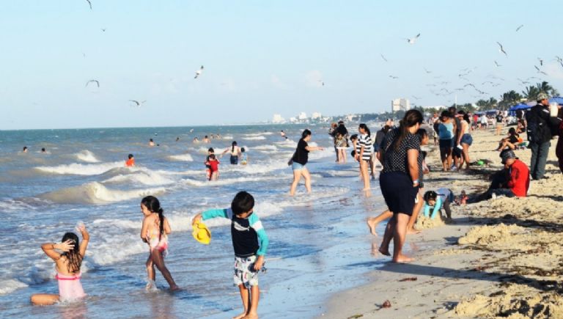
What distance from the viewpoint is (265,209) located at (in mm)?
14586

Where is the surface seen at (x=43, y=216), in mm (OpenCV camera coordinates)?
(-5607, 1348, 16188)

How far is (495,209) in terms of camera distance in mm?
10062

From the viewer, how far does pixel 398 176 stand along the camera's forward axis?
6980mm

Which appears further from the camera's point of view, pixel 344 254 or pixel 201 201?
pixel 201 201

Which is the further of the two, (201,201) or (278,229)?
(201,201)

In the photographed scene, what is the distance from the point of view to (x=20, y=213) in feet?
56.6

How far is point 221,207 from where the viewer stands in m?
16.2

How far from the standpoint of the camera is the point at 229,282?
7.79 metres

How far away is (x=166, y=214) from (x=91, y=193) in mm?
7335

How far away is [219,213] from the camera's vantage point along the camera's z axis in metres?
5.77

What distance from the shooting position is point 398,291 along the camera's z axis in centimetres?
597

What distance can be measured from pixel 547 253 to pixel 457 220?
10.3 feet

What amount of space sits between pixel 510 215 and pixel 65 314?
19.0 ft

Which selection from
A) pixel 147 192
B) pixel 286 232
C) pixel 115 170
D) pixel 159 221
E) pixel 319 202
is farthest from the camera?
pixel 115 170

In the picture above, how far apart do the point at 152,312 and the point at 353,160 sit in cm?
2665

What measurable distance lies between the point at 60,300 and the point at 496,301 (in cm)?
468

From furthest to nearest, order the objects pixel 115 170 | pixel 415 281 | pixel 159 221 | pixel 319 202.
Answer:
1. pixel 115 170
2. pixel 319 202
3. pixel 159 221
4. pixel 415 281

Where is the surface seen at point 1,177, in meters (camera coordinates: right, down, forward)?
(-12.87, 0.81, 31.61)

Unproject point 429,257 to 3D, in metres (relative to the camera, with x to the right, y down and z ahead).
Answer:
(1.58, 1.04, 7.32)

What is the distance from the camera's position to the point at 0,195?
2283 centimetres

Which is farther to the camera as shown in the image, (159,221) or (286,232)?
(286,232)

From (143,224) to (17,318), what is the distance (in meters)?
1.61
